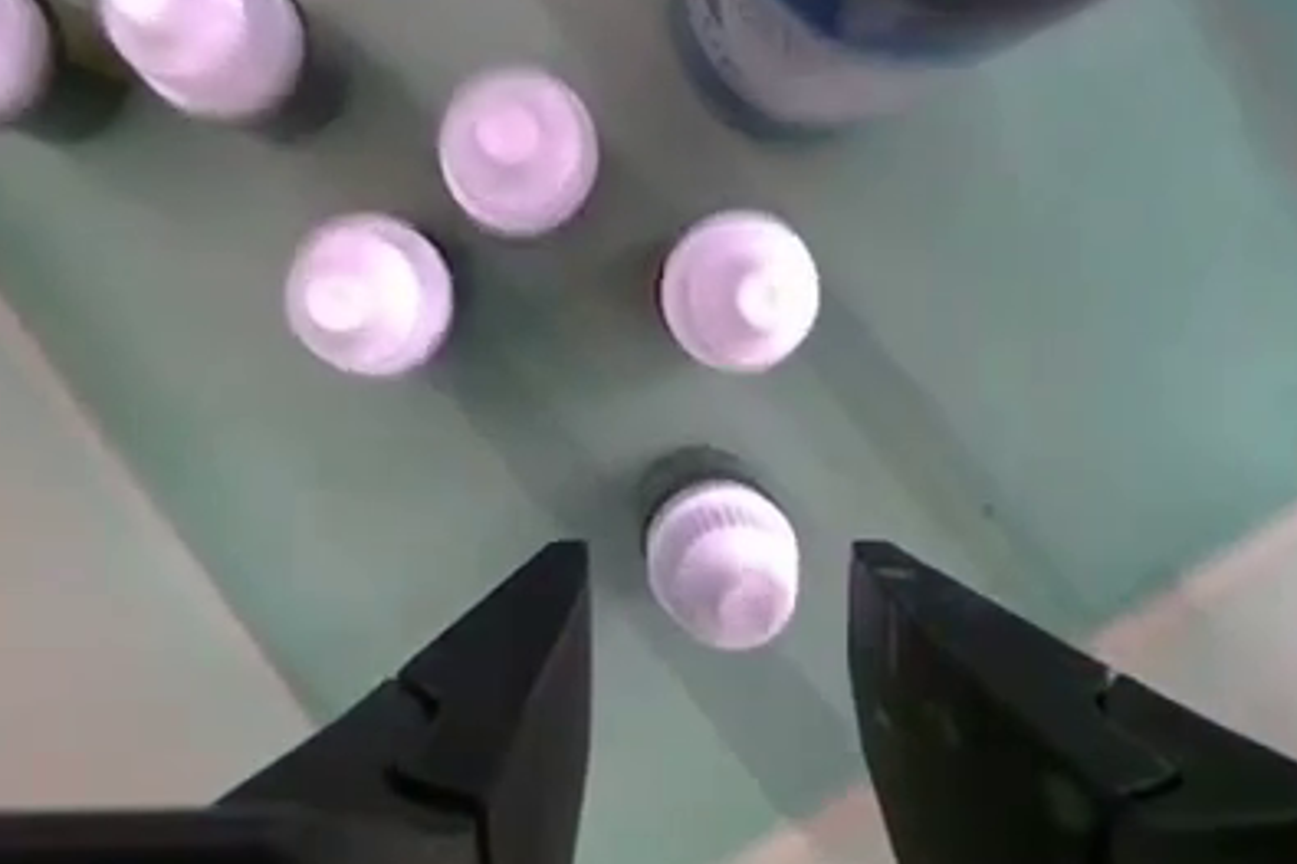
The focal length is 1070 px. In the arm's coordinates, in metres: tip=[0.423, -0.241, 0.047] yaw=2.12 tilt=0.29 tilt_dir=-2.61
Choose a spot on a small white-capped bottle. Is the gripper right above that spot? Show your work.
Small white-capped bottle: pixel (366, 294)
Spot straight below the gripper: (717, 550)
Gap right in the image ≈ -0.038 m
Gap up in the image ≈ 0.030 m
Image right, in the arm's axes = (cos(yaw), sin(yaw)) = (cos(2.12), sin(2.12)) = (-0.522, 0.853)
Image up, in the arm's axes = (-sin(yaw), cos(yaw)) = (-0.853, -0.522)
Move = gap right × image right + gap up × image up = -0.038 × (-0.522, 0.853) + 0.030 × (-0.853, -0.522) = (-0.006, -0.048) m
Target = tip + move = (0.423, -0.241) + (-0.006, -0.048) = (0.417, -0.289) m
Distance to move = √((-0.006)² + (-0.048)²) = 0.048 m
Lined up (within 0.02 m)? 0.048 ≥ 0.02, so no
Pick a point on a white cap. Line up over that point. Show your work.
White cap: pixel (520, 152)
Spot straight below the gripper: (717, 550)
Gap right in the image ≈ -0.022 m
Gap up in the image ≈ 0.045 m
Image right, in the arm's axes = (cos(yaw), sin(yaw)) = (cos(2.12), sin(2.12)) = (-0.522, 0.853)
Image up, in the arm's axes = (-sin(yaw), cos(yaw)) = (-0.853, -0.522)
Move = gap right × image right + gap up × image up = -0.022 × (-0.522, 0.853) + 0.045 × (-0.853, -0.522) = (-0.027, -0.042) m
Target = tip + move = (0.423, -0.241) + (-0.027, -0.042) = (0.396, -0.283) m
Distance to move = √((-0.027)² + (-0.042)²) = 0.050 m
Lined up before moving (within 0.02 m)? 0.050 ≥ 0.02, so no
